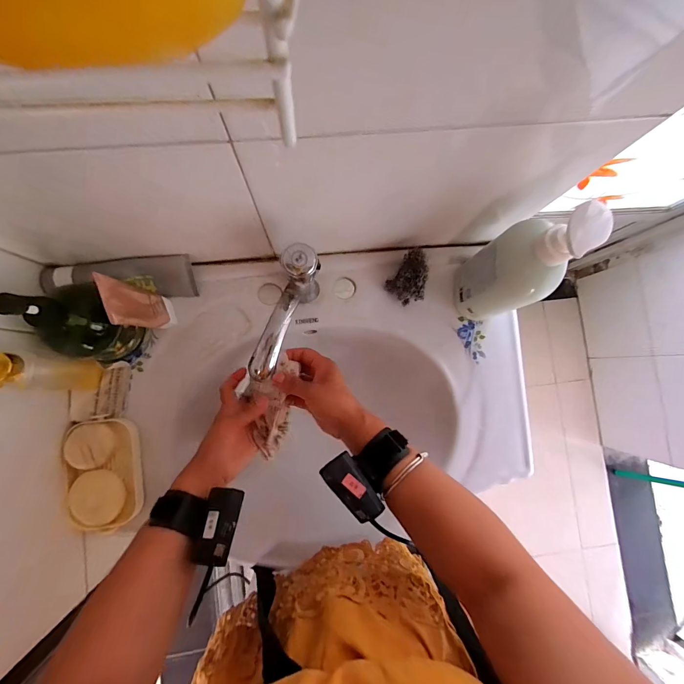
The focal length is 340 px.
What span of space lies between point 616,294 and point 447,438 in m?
1.028

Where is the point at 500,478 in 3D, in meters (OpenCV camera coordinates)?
(0.223, 0.192, 0.479)

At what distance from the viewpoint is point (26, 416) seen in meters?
0.373

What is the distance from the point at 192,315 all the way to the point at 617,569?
5.270 ft

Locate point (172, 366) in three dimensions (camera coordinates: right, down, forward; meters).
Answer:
(-0.227, 0.033, 0.456)

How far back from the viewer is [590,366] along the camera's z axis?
124.2 centimetres

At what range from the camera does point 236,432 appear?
39.9cm

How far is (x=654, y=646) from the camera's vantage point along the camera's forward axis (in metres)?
1.126

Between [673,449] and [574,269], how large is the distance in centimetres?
65.1

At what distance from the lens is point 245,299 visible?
18.30 inches

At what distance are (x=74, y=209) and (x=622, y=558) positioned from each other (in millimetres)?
1763

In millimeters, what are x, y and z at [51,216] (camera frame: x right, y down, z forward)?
(-310, -134, 361)

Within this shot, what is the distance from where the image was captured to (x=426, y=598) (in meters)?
0.343

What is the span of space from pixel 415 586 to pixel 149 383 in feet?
1.316

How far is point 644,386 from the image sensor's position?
1063 millimetres

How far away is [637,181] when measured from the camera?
2.309 feet

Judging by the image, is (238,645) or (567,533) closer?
(238,645)

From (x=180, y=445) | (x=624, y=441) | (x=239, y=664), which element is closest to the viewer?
(x=239, y=664)

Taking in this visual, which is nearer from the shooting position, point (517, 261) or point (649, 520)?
point (517, 261)

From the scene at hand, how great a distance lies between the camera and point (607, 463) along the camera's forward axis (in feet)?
4.022

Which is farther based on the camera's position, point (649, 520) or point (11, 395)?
point (649, 520)

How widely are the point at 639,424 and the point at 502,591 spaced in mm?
1162

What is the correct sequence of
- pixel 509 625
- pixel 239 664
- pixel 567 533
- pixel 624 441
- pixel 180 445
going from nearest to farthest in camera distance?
pixel 509 625, pixel 239 664, pixel 180 445, pixel 624 441, pixel 567 533
